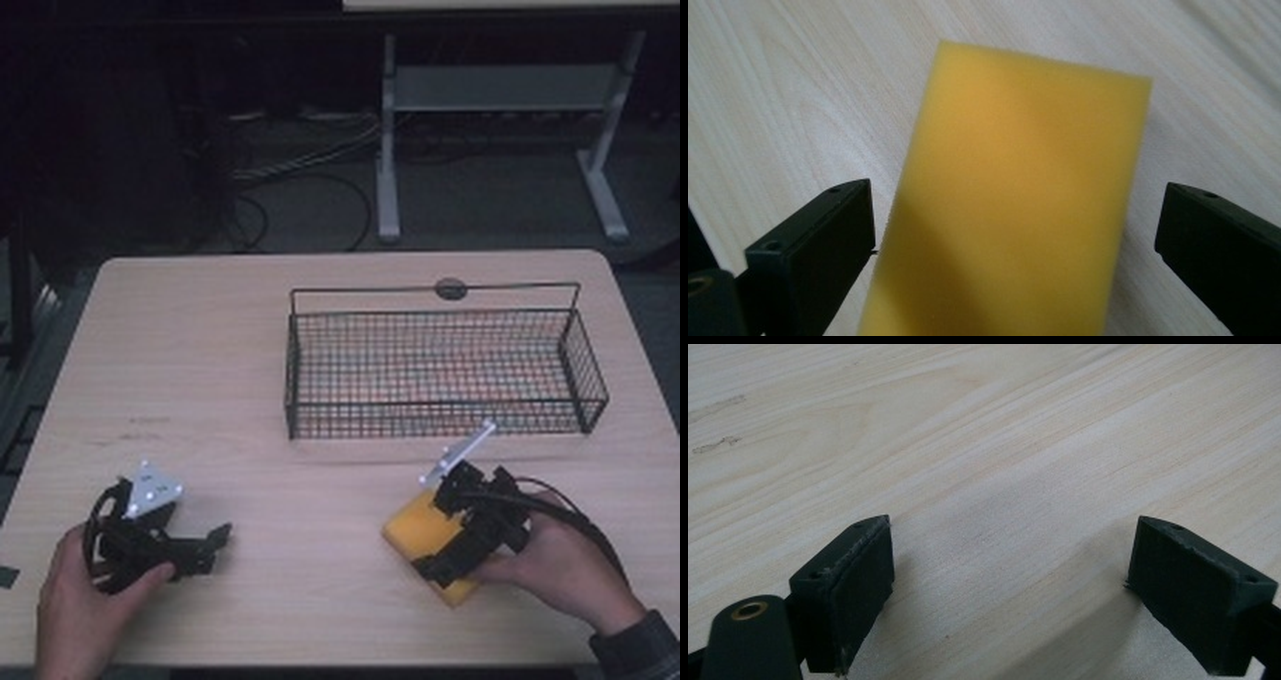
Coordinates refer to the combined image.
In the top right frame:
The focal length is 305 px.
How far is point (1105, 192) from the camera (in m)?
0.091
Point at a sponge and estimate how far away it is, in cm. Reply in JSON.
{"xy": [1017, 202], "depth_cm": 9.4}
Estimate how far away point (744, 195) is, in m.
0.136
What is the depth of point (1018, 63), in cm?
9.9
